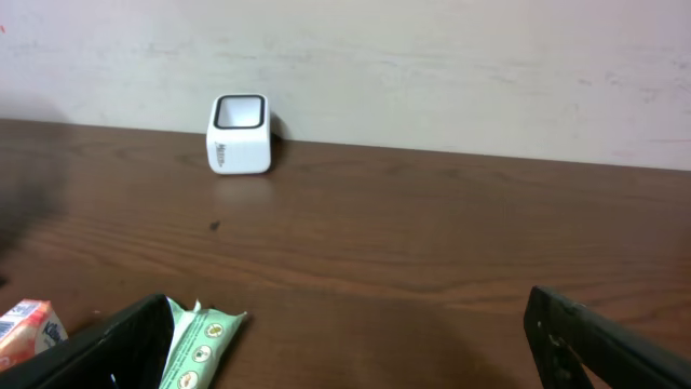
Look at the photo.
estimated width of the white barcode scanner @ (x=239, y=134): 87 millimetres
